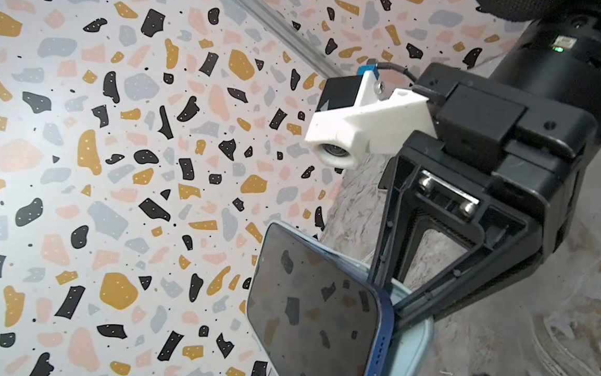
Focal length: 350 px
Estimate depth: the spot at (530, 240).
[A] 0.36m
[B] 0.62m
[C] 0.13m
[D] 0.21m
C

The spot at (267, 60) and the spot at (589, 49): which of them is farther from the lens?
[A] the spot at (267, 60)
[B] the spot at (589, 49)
A

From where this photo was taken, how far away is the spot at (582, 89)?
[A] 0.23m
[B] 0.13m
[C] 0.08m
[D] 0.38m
B

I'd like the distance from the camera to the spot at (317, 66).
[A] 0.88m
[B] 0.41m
A

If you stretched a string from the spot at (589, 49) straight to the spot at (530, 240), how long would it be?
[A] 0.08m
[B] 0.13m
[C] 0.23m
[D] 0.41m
A

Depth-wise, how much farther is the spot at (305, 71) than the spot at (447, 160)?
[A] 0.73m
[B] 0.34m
A

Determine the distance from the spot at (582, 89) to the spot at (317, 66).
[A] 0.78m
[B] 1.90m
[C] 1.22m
A

